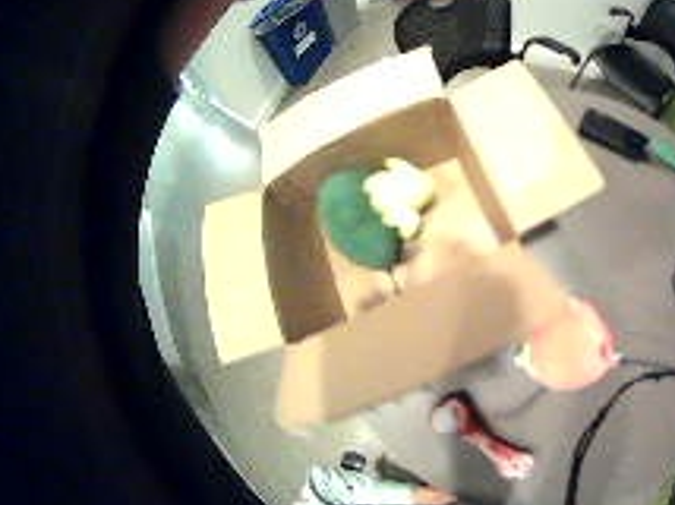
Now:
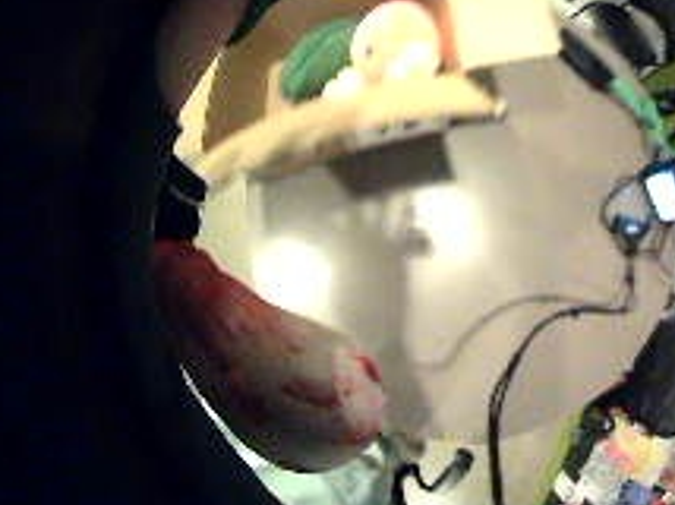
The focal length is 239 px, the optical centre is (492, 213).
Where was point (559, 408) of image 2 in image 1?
[661, 468]
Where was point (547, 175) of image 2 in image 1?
[615, 269]
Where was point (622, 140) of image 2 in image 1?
[673, 200]
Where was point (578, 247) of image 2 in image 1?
[658, 326]
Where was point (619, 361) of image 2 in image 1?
out of view
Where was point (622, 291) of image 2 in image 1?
out of view
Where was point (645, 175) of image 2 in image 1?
out of view
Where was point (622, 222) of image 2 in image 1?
out of view
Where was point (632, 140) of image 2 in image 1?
out of view
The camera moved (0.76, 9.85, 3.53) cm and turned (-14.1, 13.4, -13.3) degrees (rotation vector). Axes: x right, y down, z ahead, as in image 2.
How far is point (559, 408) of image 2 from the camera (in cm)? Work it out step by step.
Match in image 1: (661, 468)
Lens distortion: too large to triangulate
Estimated depth ≈ 40.2 cm
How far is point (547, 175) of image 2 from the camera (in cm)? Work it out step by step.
Match in image 1: (615, 269)
Lens distortion: too large to triangulate
Estimated depth ≈ 39.8 cm
